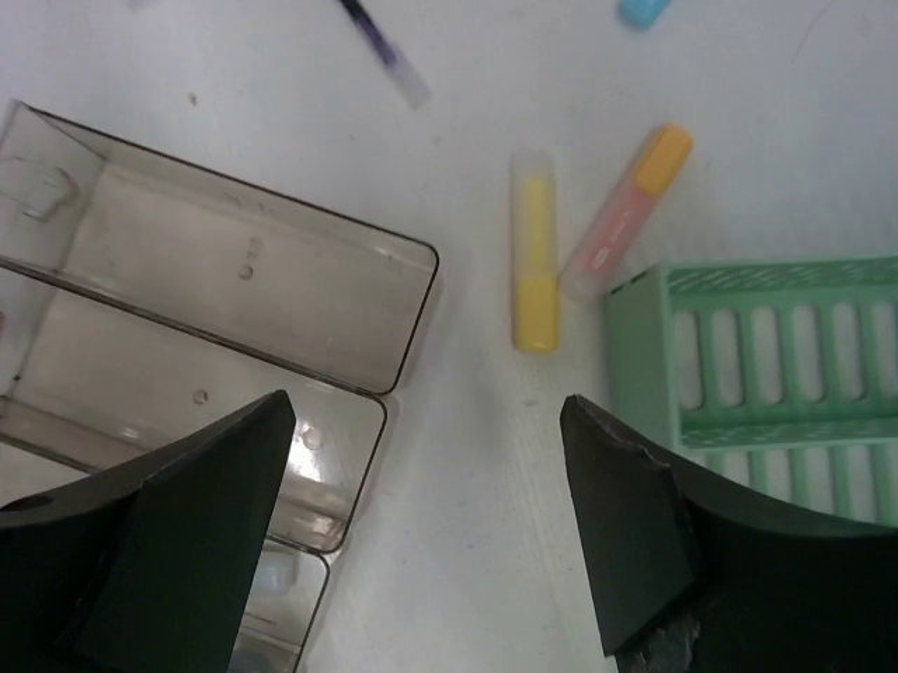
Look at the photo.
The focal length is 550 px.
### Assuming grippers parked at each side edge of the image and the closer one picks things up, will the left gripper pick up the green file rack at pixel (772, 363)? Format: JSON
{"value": "no"}

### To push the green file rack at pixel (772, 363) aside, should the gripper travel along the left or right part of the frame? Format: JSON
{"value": "right"}

